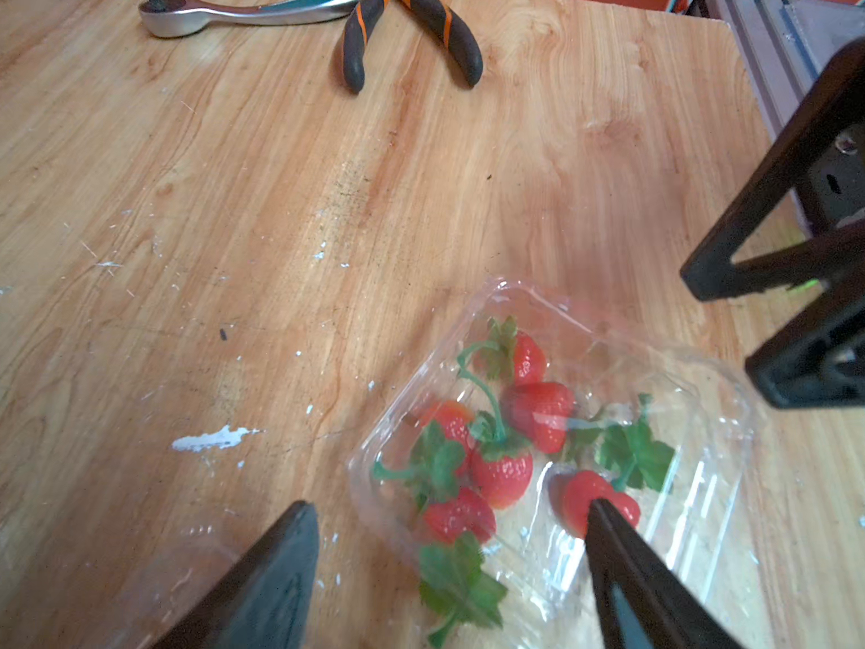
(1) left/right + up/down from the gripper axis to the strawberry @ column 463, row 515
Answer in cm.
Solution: 0.4 cm right and 4.7 cm down
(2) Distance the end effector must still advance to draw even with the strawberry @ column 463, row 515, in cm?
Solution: 3.5 cm
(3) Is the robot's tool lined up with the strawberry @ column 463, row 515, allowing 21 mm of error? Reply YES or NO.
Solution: NO
